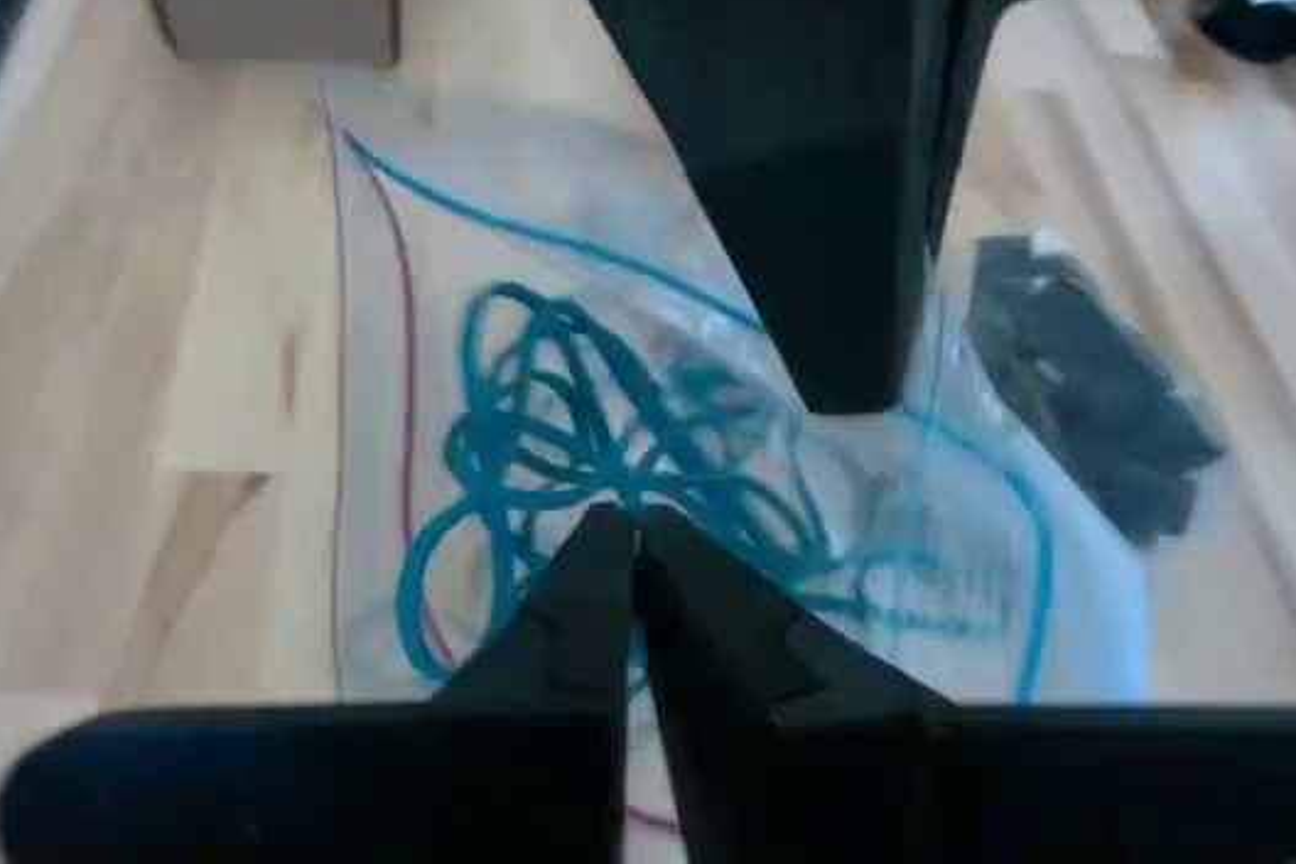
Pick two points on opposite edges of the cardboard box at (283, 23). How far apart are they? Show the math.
Real size ≈ 10.1 cm
Edges: (163, 23), (396, 23)
Apparent size = 396 − 163 = 233 px
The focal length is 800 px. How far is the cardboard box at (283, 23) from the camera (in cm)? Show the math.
Distance = focal length × real size / apparent size = 800 × 10.1 / 233 = 34.7 cm
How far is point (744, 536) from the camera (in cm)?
29.0
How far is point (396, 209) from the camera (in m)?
0.338
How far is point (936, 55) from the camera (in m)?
0.095
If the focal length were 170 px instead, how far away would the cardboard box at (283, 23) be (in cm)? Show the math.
Distance = focal length × real size / apparent size = 170 × 10.1 / 233 = 7.4 cm
